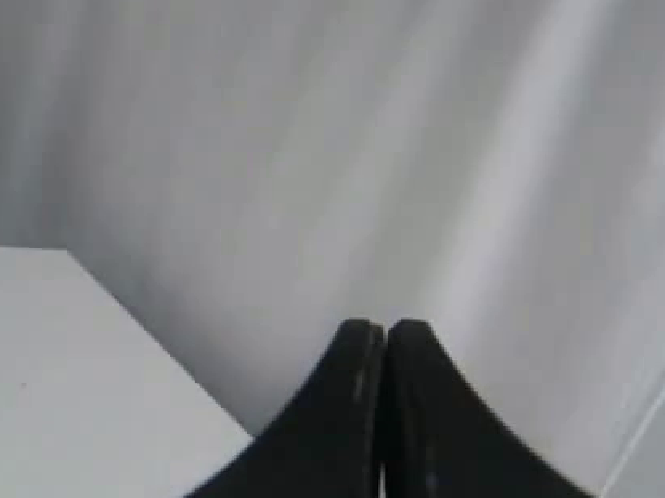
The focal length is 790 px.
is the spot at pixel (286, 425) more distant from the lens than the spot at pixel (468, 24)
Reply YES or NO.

NO

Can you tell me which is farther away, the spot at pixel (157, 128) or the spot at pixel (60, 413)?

the spot at pixel (157, 128)

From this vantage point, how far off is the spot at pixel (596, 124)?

712 mm

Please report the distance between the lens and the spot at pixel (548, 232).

743 mm

